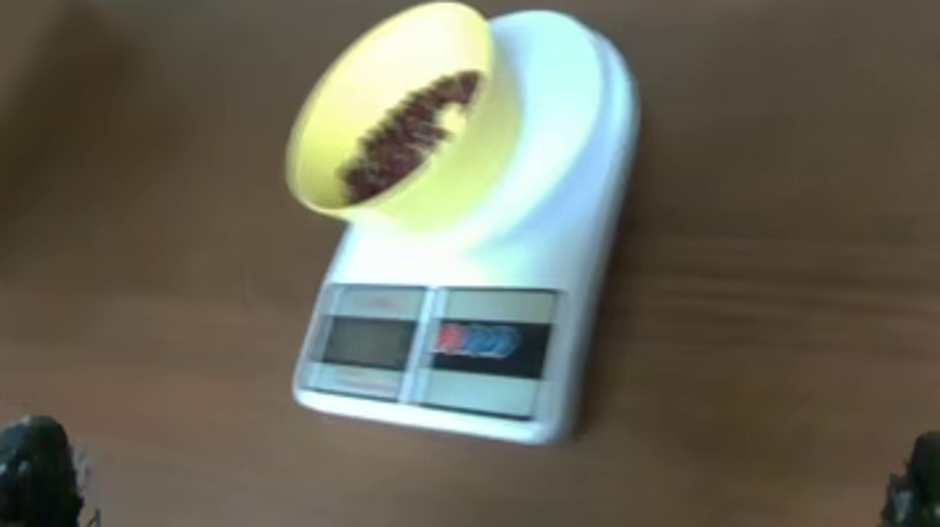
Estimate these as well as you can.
- Distance, please: fingertips to the yellow bowl at (430,46). Measure in inches. Tell me briefly.
- My estimate: 14.2 in.
- In the direction the gripper is pointing, how far off is the scale at (446,337) (inches)? Tell me briefly.
- Around 9.7 in to go.
- For the next grasp on the scale at (446,337), shift left or shift right? Tell me briefly.
- Left, as far as I can tell.
